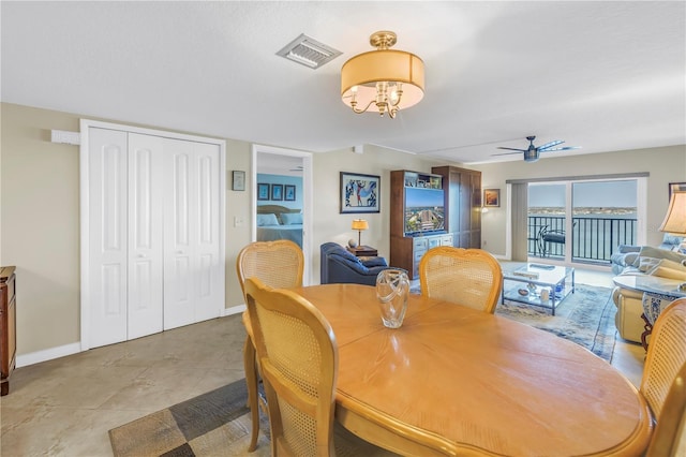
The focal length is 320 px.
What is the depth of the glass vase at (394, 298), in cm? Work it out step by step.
Edge pixels: (392, 268), (392, 328)
Actual size ≈ 27.5 cm
Size in the image = 328 - 268 = 60 px
Distance from the camera = focal length · actual size / size in the image = 320 · 27.5 / 60 = 146.7 cm
